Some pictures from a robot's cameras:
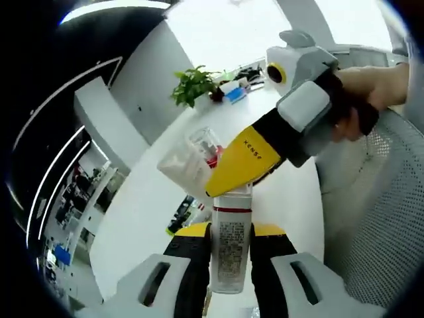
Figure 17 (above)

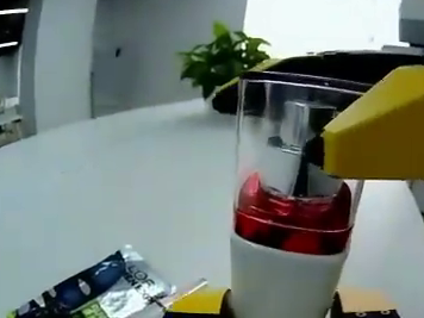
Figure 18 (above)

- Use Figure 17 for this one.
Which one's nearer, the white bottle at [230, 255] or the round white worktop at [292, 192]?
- The white bottle
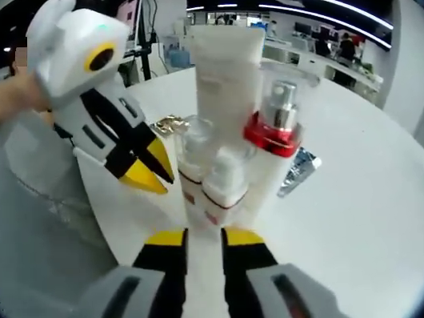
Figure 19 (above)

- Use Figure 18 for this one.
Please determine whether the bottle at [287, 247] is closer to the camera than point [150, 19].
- Yes
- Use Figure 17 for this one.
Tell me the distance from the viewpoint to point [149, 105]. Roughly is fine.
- Approx. 97 inches
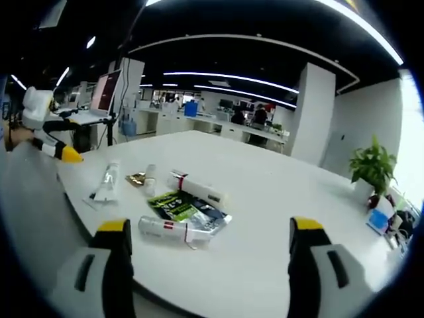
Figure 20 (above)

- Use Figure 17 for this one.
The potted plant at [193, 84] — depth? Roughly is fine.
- Approx. 33 inches
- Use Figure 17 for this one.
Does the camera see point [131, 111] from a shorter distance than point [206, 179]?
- No
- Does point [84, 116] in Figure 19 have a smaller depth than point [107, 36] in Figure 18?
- Yes
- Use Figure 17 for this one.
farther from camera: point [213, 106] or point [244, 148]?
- Point [213, 106]
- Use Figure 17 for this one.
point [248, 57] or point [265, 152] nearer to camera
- Point [265, 152]
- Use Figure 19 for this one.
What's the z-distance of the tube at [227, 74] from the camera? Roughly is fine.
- Approx. 4 inches
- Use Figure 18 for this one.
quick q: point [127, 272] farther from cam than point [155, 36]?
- No
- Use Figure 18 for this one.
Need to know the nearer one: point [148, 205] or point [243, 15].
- Point [148, 205]
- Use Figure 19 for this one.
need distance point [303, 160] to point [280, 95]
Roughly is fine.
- Approx. 8 inches
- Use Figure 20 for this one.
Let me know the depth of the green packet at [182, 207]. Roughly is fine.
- Approx. 11 inches
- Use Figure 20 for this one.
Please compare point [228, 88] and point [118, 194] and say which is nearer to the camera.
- Point [118, 194]
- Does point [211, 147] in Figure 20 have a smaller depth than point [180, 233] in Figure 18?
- No
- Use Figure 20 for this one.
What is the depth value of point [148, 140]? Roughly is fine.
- Approx. 29 inches
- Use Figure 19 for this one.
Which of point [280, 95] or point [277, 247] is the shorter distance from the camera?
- Point [280, 95]
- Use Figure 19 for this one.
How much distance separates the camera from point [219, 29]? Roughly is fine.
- Approx. 3 inches
